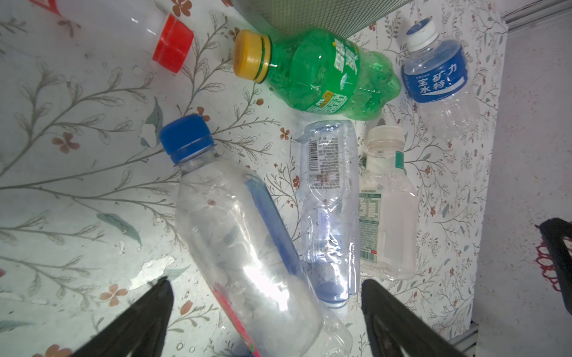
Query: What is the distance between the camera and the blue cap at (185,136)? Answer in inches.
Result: 4.7 in.
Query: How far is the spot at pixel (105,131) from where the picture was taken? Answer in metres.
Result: 0.136 m.
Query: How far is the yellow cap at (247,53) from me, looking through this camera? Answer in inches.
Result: 5.5 in.
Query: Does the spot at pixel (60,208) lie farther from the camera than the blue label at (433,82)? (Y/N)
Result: N.
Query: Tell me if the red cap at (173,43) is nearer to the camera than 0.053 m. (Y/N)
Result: N.
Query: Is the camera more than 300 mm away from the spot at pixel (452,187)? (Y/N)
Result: Y.
